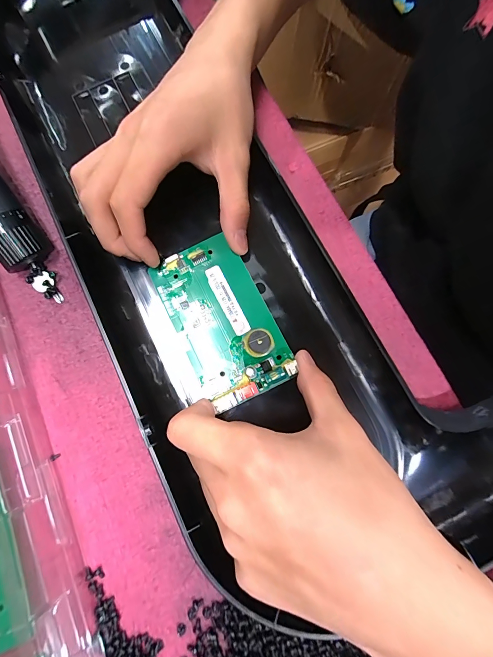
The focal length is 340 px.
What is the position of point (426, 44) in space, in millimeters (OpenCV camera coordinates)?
(127, -204, 250)

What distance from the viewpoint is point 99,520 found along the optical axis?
0.202 meters

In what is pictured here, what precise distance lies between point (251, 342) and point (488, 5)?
0.262 m

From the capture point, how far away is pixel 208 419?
16.2cm

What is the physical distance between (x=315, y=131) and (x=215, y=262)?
0.425m

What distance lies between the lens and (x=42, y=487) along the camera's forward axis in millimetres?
200

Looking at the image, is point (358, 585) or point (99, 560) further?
point (99, 560)

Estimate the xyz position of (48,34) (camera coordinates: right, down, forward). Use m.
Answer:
(-0.164, -0.243, 0.263)

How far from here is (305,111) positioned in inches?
20.21

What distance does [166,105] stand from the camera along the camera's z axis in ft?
0.599

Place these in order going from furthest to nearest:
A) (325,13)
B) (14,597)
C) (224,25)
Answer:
(325,13)
(224,25)
(14,597)

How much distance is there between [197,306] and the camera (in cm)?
22.0

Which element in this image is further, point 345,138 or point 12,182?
point 345,138

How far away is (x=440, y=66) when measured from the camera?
0.253 metres

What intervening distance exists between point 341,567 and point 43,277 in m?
0.233

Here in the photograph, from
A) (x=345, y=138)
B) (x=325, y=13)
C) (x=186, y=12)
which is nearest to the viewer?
(x=186, y=12)

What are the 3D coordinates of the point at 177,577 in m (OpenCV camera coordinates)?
(-0.041, 0.145, 0.198)

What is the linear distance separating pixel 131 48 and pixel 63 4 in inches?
2.58

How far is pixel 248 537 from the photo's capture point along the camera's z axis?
0.146 m

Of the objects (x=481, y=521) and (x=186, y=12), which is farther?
(x=186, y=12)

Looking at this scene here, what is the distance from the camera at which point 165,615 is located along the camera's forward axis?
194mm

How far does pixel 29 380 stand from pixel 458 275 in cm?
36.2

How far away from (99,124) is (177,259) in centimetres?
14.4
